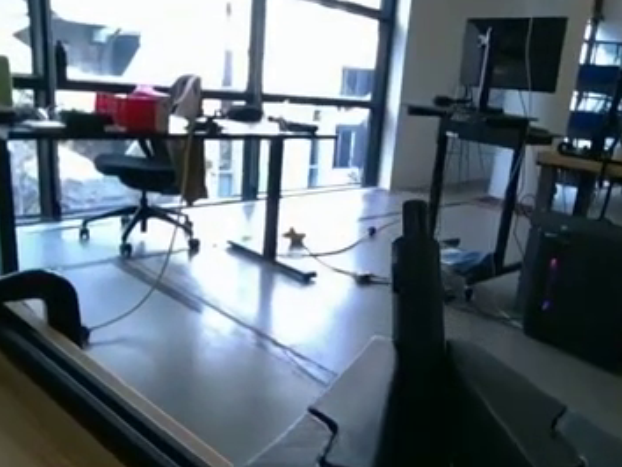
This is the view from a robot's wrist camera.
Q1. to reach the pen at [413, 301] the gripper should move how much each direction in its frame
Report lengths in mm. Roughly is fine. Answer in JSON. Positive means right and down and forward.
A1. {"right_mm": -3, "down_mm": -12, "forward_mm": 0}

